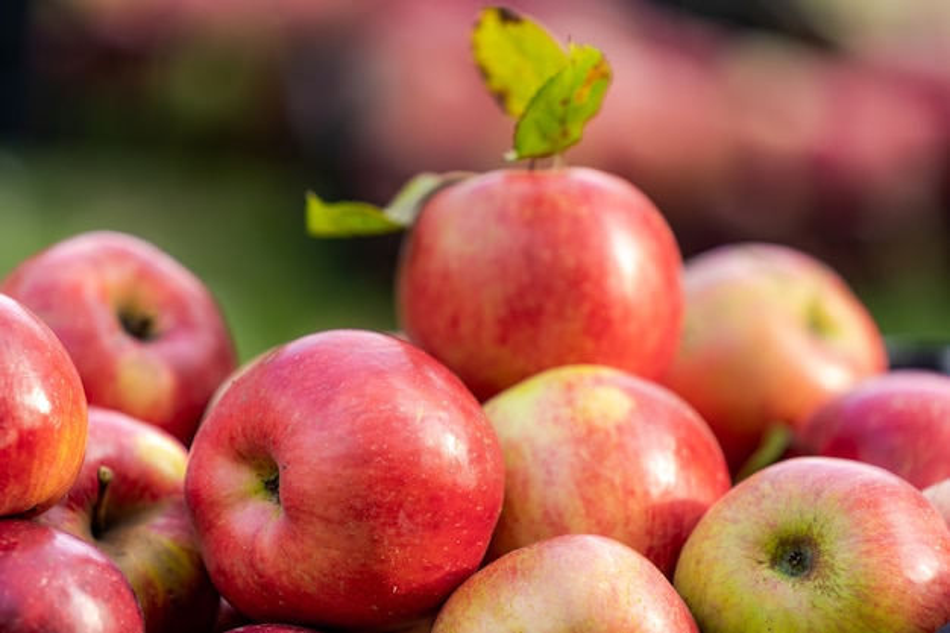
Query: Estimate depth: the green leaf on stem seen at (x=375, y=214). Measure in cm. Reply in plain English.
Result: Along the camera's viewing axis, the green leaf on stem seen at (x=375, y=214) is 54.6 centimeters out.
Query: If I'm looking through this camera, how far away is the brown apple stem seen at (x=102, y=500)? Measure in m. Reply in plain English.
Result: The brown apple stem seen at (x=102, y=500) appears at a camera distance of 0.460 meters.
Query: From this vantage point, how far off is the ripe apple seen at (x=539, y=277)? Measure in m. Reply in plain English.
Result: The distance between the lens and the ripe apple seen at (x=539, y=277) is 0.532 meters.
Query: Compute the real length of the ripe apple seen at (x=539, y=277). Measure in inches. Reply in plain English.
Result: The span of the ripe apple seen at (x=539, y=277) along its longest direction is 3.1 inches.
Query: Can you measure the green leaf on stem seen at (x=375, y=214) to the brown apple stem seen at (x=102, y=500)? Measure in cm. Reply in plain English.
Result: The straight-line distance between the green leaf on stem seen at (x=375, y=214) and the brown apple stem seen at (x=102, y=500) is 12.7 centimeters.
